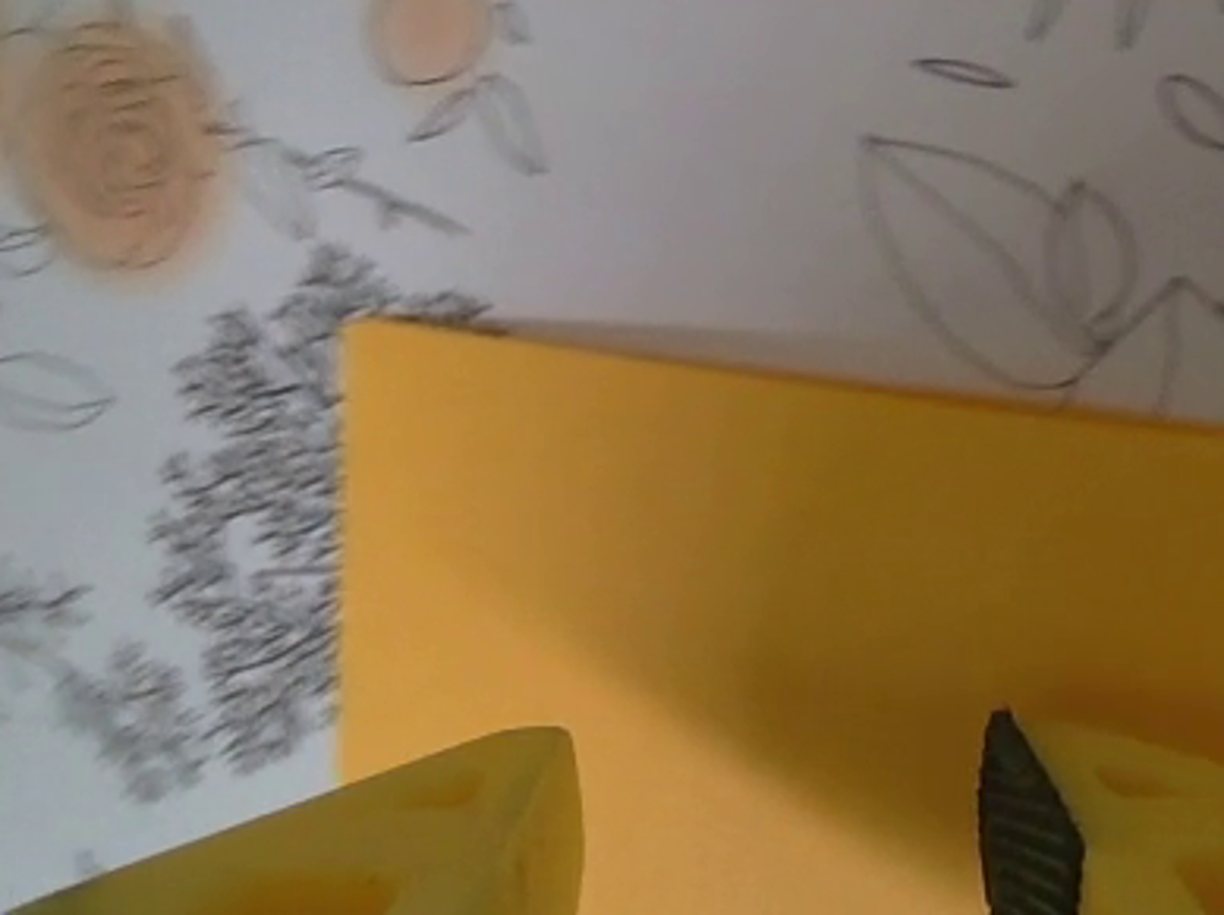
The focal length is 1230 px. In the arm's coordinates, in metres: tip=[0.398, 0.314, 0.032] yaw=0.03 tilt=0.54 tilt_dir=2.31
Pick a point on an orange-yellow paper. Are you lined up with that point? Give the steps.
Orange-yellow paper: at (775, 592)
Spot straight below the gripper: (849, 711)
Offset right in the picture ≈ -0.007 m
Offset up in the picture ≈ 0.010 m
Picture right, in the arm's axes = (cos(yaw), sin(yaw)) = (cos(0.03), sin(0.03)) = (1.000, 0.030)
Picture up, in the arm's axes = (-sin(yaw), cos(yaw)) = (-0.030, 1.000)
Move = offset right × picture right + offset up × picture up = -0.007 × (1.000, 0.030) + 0.010 × (-0.030, 1.000) = (-0.007, 0.010) m
Goal = tip + move = (0.398, 0.314) + (-0.007, 0.010) = (0.391, 0.324) m
Distance to move = √((-0.007)² + 0.010²) = 0.012 m
Lined up (within 0.02 m)? 0.012 < 0.02, so yes
